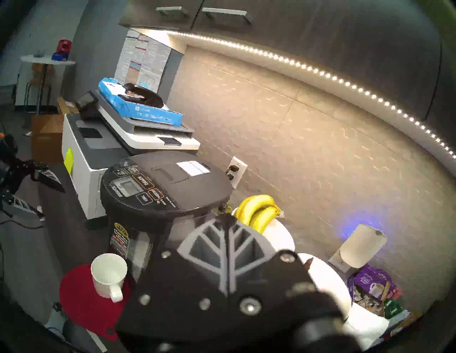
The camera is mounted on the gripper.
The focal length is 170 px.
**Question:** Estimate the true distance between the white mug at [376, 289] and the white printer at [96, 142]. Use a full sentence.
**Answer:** Going straight from the white mug at [376, 289] to the white printer at [96, 142] covers 103.7 centimetres.

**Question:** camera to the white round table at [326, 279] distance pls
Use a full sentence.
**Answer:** The white round table at [326, 279] has a depth from the camera of 48.6 centimetres.

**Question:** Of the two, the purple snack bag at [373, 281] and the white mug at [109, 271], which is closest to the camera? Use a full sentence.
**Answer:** Of the white mug at [109, 271] and the purple snack bag at [373, 281], the one nearer the lens is the white mug.

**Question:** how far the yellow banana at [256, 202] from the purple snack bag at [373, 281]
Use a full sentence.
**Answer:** The vector from the yellow banana at [256, 202] to the purple snack bag at [373, 281] has a length of 47.7 centimetres.

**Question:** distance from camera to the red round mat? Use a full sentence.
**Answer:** The red round mat lies at roughly 30.8 centimetres from the camera.

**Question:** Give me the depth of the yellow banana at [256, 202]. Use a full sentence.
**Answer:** The estimated depth of the yellow banana at [256, 202] from the camera is 55.4 centimetres.

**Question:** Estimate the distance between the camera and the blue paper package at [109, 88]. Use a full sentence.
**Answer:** Looking through the camera, the blue paper package at [109, 88] is about 55.3 centimetres away.

